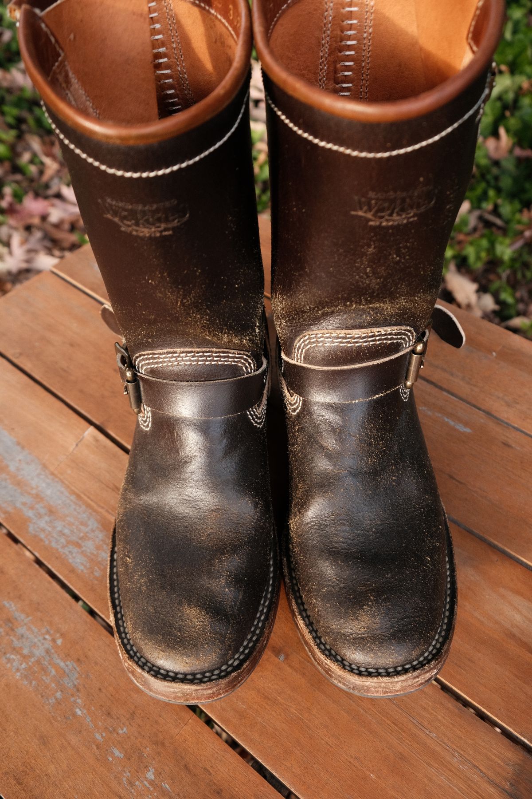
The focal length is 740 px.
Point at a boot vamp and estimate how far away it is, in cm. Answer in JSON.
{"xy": [368, 530], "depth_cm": 44.7}
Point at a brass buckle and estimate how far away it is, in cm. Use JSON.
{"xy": [129, 377], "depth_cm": 45.5}
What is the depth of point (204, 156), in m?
0.355
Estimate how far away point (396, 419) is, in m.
0.459
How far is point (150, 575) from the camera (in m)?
0.444
